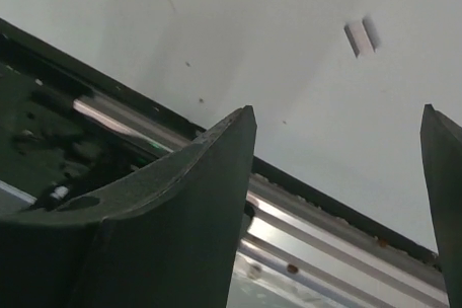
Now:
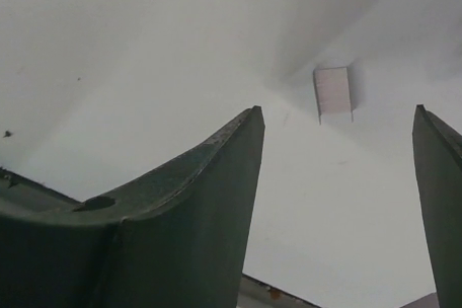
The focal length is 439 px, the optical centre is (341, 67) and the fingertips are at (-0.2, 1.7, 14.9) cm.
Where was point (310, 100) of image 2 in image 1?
[348, 47]
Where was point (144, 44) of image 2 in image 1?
[259, 30]
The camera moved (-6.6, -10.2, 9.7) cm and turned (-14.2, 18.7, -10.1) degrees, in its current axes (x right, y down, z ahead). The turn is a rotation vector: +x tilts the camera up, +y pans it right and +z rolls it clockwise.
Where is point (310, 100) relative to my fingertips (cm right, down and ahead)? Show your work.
Same point in image 1: (348, 47)
Lens distortion: small
Corrected for the turn = (348, 47) rotated by (14.2, -18.7, 10.1) degrees = (211, -82)
Shift in y = -82 - 100 = -182 px
Pixels from centre = -82 - 67 = -149 px
Depth = (focal length * move down - pixels from centre * move ahead) / shift = (439 * (-10.2) - (-149) * 9.7) / (-182) = (-4477.8 - (-1445.3)) / (-182) = -3032.5 / (-182) = 16.7 cm
Right of the camera = (x - centre x) * depth / focal length = (310 - 341) * 16.7 / 439 = -1.2 cm
Down from the camera = (y - centre y) * depth / focal length = (100 - 67) * 16.7 / 439 = 1.3 cm
Offset = (right, down, depth) - fingertips = (-1.2, 1.3, 16.7) - (-0.2, 1.7, 14.9) = (-1.0, -0.4, 1.8) cm
Between the fingers? maybe
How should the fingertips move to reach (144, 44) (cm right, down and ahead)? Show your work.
Same point in image 1: (259, 30)
Lens distortion: small
Corrected for the turn = (259, 30) rotated by (14.2, -18.7, 10.1) degrees = (105, -129)
Shift in y = -129 - 44 = -173 px
Pixels from centre = -129 - 67 = -196 px
Depth = (focal length * move down - pixels from centre * move ahead) / shift = (439 * (-10.2) - (-196) * 9.7) / (-173) = (-4477.8 - (-1901.2)) / (-173) = -2576.6 / (-173) = 14.9 cm
Right of the camera = (x - centre x) * depth / focal length = (144 - 341) * 14.9 / 439 = -6.7 cm
Down from the camera = (y - centre y) * depth / focal length = (44 - 67) * 14.9 / 439 = -0.8 cm
Offset = (right, down, depth) - fingertips = (-6.7, -0.8, 14.9) - (-0.2, 1.7, 14.9) = (-6.5, -2.5, 0.0) cm
Between the fingers? no
